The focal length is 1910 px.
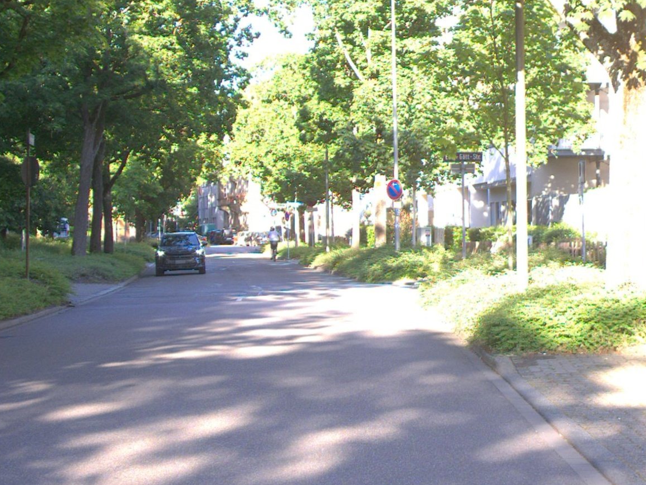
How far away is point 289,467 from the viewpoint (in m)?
11.6

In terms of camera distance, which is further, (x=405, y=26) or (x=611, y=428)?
(x=405, y=26)

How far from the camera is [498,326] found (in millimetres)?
22934

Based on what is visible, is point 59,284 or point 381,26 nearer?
point 59,284

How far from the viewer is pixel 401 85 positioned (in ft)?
194

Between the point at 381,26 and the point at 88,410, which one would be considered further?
the point at 381,26

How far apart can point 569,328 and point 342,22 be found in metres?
48.9

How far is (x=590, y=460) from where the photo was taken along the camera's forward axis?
479 inches

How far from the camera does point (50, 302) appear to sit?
3467cm

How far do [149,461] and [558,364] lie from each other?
7.79 meters

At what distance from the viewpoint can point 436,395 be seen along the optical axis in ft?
53.7

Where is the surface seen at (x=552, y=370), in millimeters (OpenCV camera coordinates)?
(2253, 1248, 18651)

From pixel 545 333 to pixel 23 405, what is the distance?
6.70 m

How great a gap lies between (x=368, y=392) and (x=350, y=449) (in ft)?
13.4

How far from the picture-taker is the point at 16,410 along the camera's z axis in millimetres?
15404

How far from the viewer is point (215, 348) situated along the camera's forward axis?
72.8 ft

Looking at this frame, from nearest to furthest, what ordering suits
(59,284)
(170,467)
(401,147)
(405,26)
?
(170,467) < (59,284) < (401,147) < (405,26)

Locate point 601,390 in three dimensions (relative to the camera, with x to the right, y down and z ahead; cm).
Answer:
(244, 129, 1666)

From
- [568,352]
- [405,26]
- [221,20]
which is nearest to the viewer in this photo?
[568,352]

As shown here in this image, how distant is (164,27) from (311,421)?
48.3 meters

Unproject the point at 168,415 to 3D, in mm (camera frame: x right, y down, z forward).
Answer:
(-1181, 1313, 14619)

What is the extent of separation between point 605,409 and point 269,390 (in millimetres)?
3248

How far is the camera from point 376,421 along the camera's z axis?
1435 cm
